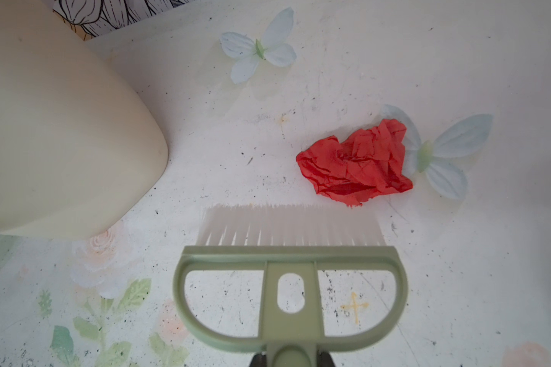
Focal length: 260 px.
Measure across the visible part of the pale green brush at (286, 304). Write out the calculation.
Physical size ≈ 7.3 cm
Endpoints: (197, 244), (354, 349)
Apparent size = √((354 - 197)² + (349 - 244)²) = 189 px
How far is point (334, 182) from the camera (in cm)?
26.7
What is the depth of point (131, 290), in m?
0.310
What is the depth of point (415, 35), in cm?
28.3
